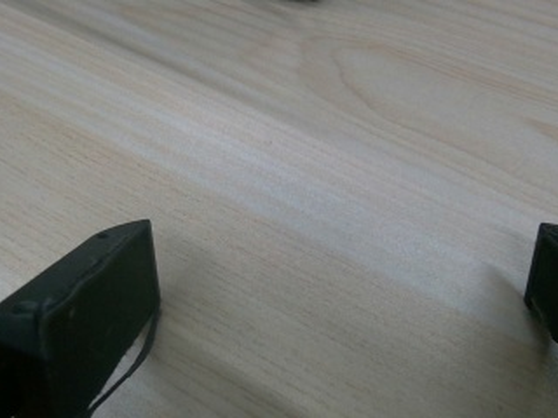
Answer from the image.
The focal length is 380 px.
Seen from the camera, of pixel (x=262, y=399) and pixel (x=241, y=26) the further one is pixel (x=241, y=26).
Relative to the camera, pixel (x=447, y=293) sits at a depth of 9.9 cm.
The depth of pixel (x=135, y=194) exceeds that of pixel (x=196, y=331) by 2.0 cm.
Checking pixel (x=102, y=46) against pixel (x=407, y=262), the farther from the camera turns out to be pixel (x=102, y=46).
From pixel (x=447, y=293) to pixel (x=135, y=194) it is 9.5 cm.
